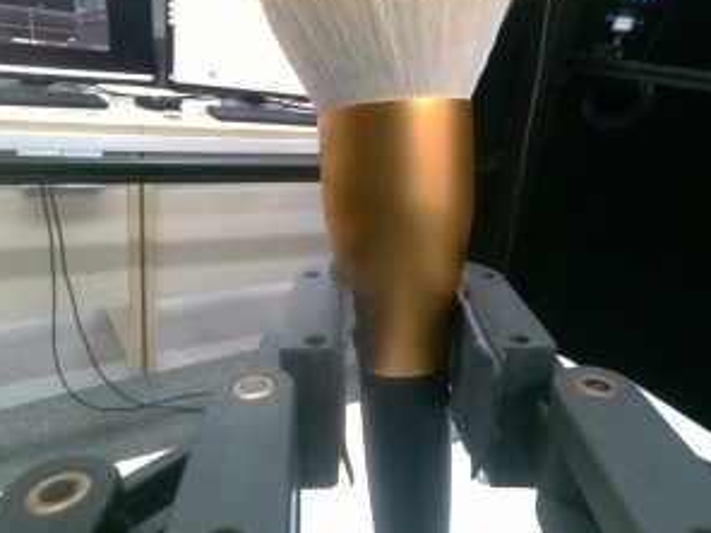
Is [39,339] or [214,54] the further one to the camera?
[214,54]

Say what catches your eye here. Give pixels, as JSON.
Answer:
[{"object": "brush", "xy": [402, 236]}]

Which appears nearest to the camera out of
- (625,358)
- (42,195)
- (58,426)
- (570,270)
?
(42,195)

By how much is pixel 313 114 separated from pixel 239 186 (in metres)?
0.39

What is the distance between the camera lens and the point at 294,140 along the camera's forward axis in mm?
1321

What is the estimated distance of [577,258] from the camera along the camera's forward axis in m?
1.45

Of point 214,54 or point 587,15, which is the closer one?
point 587,15

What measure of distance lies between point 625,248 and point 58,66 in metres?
1.57

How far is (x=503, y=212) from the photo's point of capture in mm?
1461

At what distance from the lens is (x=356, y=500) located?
393mm

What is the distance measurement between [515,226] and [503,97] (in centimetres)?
36.9

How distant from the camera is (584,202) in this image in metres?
1.42

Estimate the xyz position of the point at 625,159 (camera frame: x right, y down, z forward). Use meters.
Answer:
(0.673, -0.266, 1.308)

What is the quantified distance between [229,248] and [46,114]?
1.864ft

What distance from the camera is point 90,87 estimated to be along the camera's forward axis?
145.9 centimetres

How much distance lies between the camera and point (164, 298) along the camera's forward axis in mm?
1473

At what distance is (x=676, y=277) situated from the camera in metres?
1.23

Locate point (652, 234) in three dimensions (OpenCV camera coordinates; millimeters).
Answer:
(718, -78, 1270)
